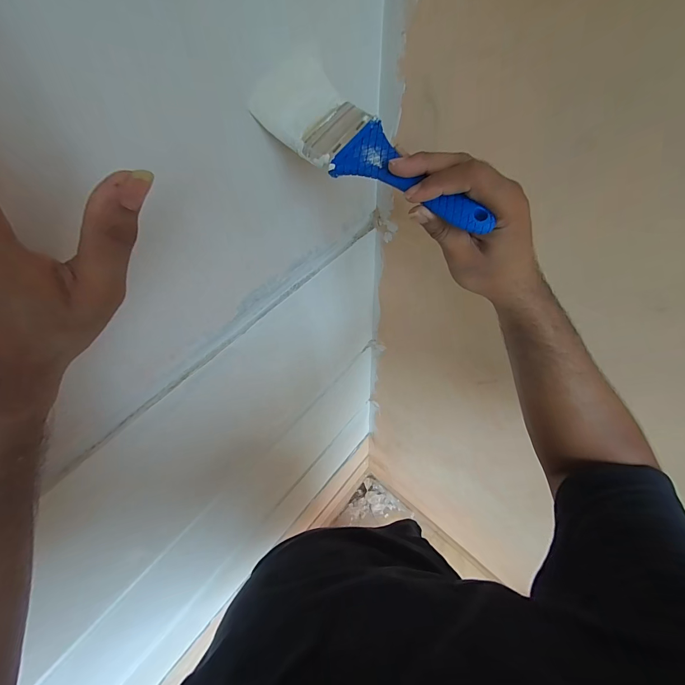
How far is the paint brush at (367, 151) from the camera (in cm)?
25.5
